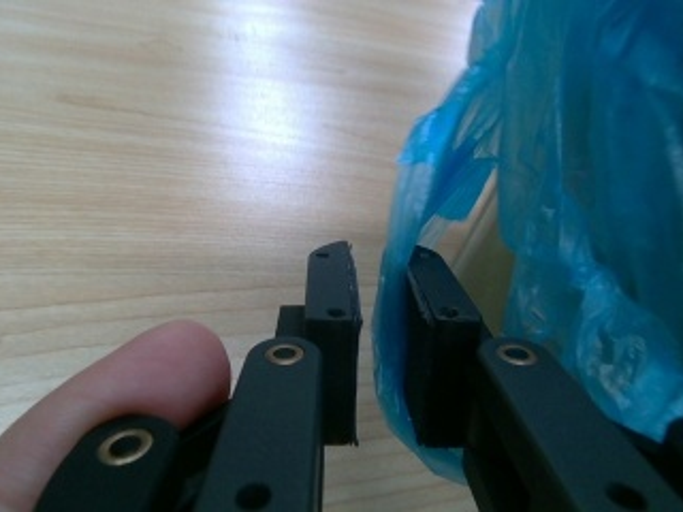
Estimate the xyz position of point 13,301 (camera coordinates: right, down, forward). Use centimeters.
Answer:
(-9.2, 1.3, 12.7)

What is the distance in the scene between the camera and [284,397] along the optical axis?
0.06 metres

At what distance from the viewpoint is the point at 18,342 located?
0.12 meters

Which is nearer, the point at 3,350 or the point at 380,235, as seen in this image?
the point at 3,350

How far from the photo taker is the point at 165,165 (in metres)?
0.18

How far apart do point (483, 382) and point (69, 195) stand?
150 millimetres

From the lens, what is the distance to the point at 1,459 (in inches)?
2.19

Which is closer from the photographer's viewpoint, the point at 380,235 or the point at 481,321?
the point at 481,321

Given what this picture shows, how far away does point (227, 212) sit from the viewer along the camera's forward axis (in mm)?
174

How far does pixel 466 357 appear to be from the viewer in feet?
0.26

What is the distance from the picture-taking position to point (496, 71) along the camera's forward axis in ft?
0.34

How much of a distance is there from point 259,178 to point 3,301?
0.327 ft

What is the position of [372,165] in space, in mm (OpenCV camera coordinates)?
(15, -43, 220)

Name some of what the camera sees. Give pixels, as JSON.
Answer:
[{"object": "bag", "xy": [628, 193]}]

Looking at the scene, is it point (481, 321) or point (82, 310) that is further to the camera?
point (82, 310)

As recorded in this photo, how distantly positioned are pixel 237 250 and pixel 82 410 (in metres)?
0.10

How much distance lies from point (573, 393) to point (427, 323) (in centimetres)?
2.4

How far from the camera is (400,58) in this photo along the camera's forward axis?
12.15 inches
